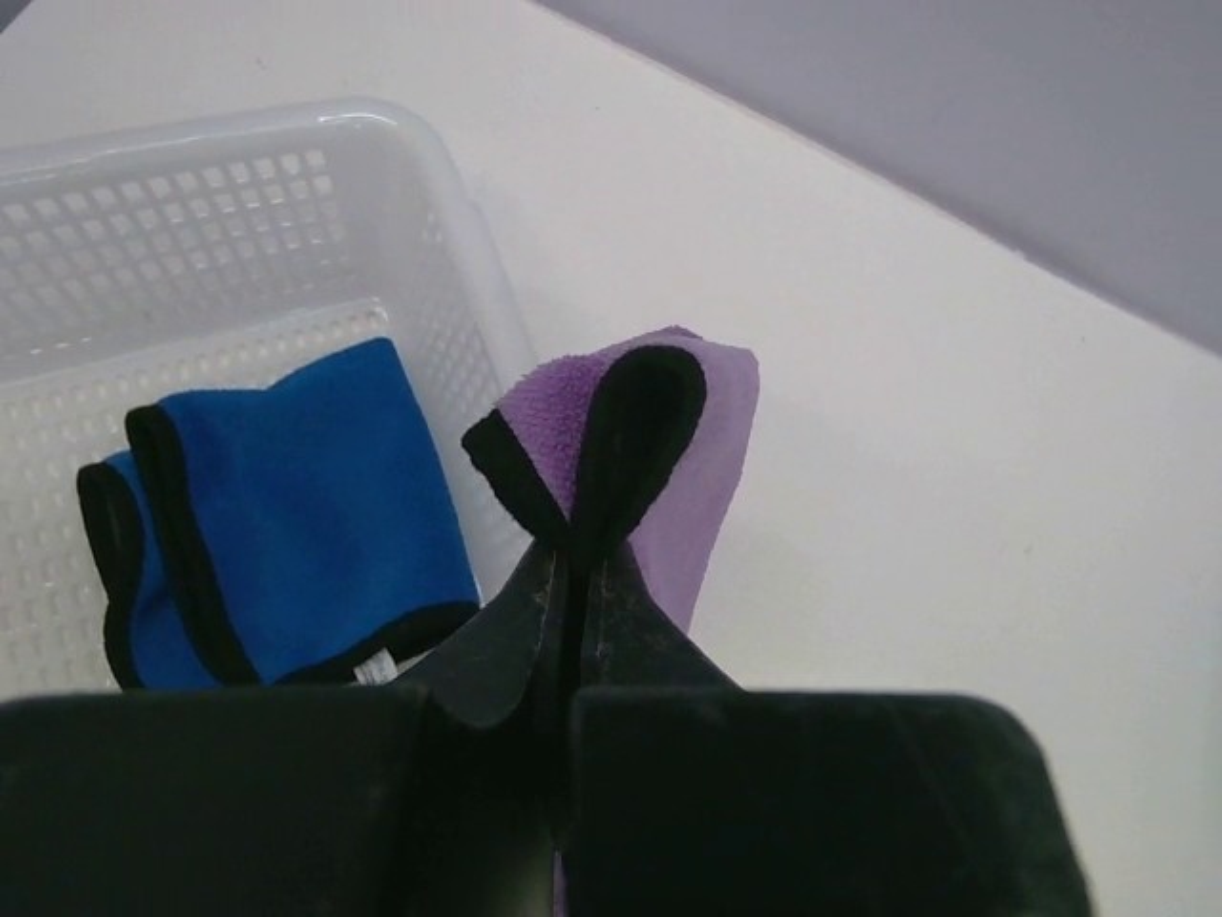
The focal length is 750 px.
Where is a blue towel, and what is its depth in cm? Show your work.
Position in the image: (298, 507)
Edge pixels: (104, 580), (445, 487)
Size in the image = sqrt((445 - 104)^2 + (580 - 487)^2) = 353 px
True size: about 15.4 cm
Depth = focal length * true size / size in the image = 750 * 15.4 / 353 = 32.7 cm
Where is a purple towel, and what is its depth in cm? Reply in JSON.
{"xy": [545, 409], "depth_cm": 12.8}
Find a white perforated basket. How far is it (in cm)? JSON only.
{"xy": [214, 253], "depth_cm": 34.0}
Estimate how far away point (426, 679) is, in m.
0.078
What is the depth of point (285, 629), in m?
0.326
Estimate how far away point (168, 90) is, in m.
0.409
